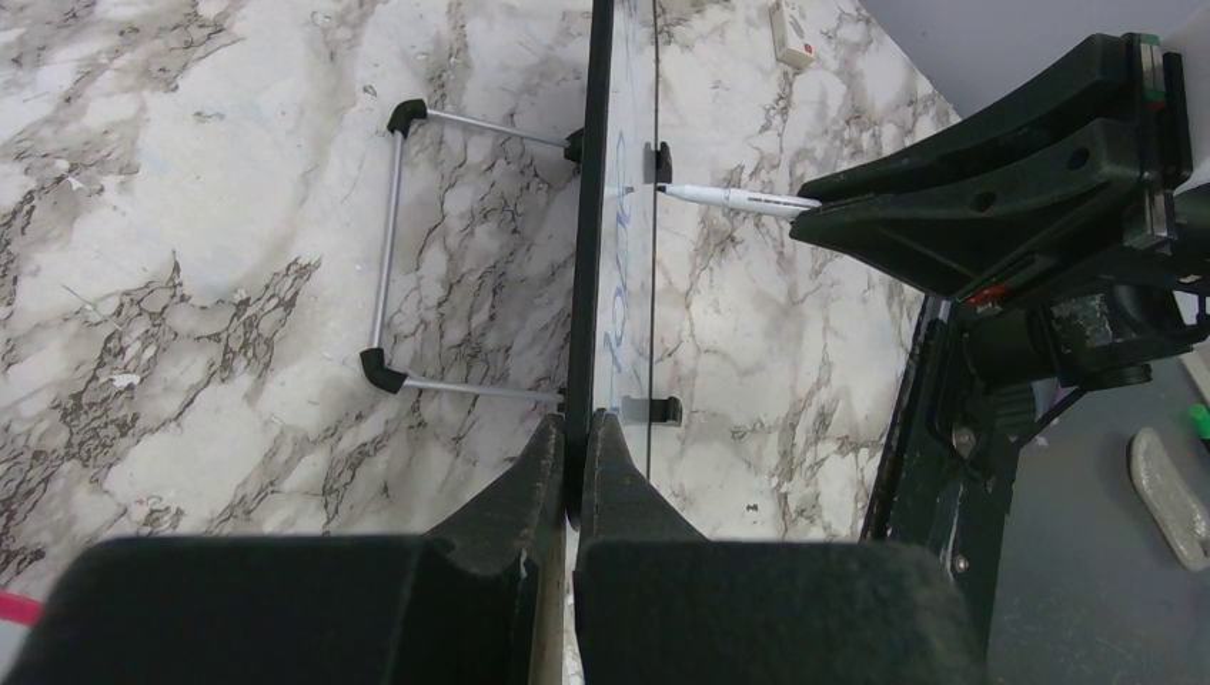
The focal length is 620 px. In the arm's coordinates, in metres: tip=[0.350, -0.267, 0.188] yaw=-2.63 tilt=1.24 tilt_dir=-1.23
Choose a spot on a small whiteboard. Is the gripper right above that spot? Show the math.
Small whiteboard: pixel (588, 257)
Where the gripper would land: (427, 495)
Gap right in the picture ≈ -0.007 m (measured in the arm's xy plane; from this camera angle, the point appears right of the landing spot)
Gap up in the picture ≈ 0.035 m
Picture right, in the arm's axes = (cos(yaw), sin(yaw)) = (cos(-2.63), sin(-2.63)) = (-0.872, -0.490)
Picture up, in the arm's axes = (-sin(yaw), cos(yaw)) = (0.490, -0.872)
Move = gap right × picture right + gap up × picture up = -0.007 × (-0.872, -0.490) + 0.035 × (0.490, -0.872) = (0.023, -0.027) m
New position = tip + move = (0.350, -0.267) + (0.023, -0.027) = (0.373, -0.294) m
Length of the move = √(0.023² + (-0.027)²) = 0.035 m
Lined up (within 0.02 m)? 0.035 ≥ 0.02, so no
